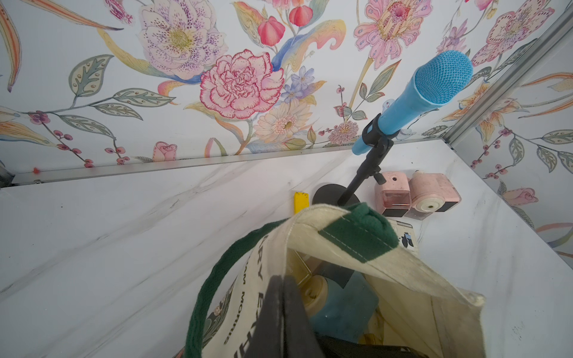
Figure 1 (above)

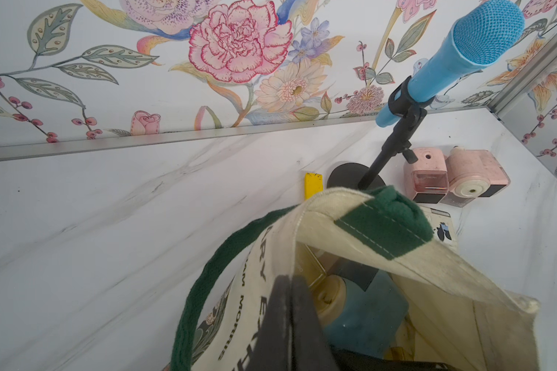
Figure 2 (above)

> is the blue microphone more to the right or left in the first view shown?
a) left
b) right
b
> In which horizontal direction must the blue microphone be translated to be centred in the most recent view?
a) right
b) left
b
